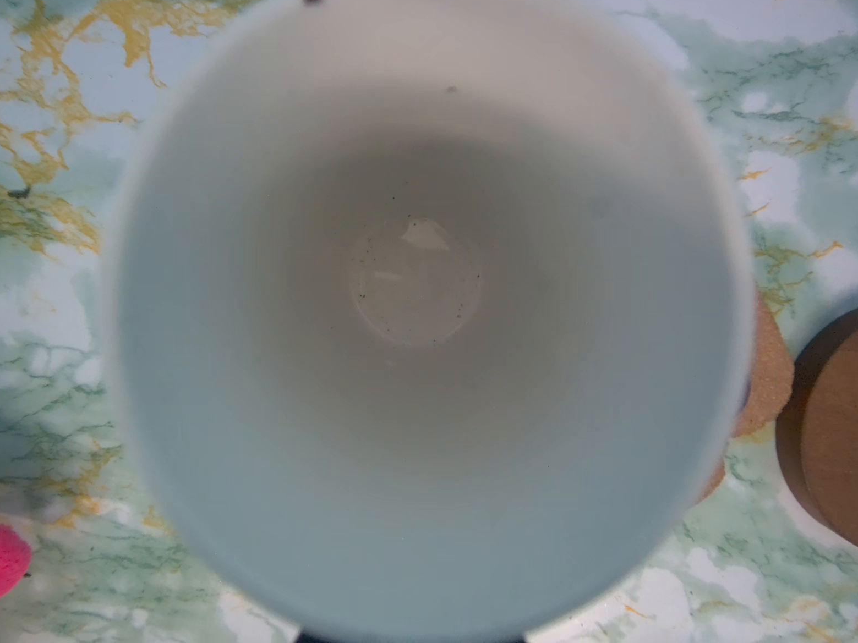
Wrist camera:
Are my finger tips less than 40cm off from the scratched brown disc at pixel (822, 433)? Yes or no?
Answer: yes
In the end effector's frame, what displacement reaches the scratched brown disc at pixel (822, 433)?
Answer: 19.0cm right / 4.1cm down / 5.9cm forward
